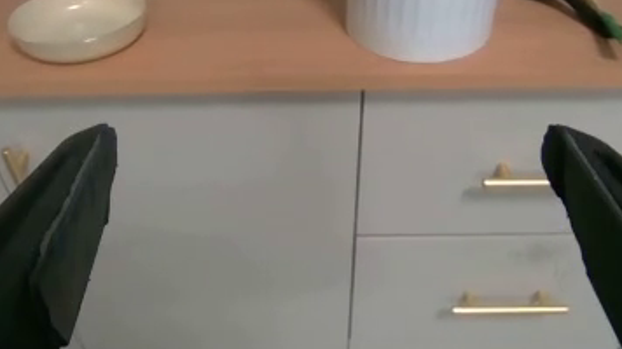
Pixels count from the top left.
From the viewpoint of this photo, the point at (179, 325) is 76.2 cm away.
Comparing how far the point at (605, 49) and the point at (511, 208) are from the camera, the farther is the point at (511, 208).
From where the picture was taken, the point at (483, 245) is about 65.5 cm away.
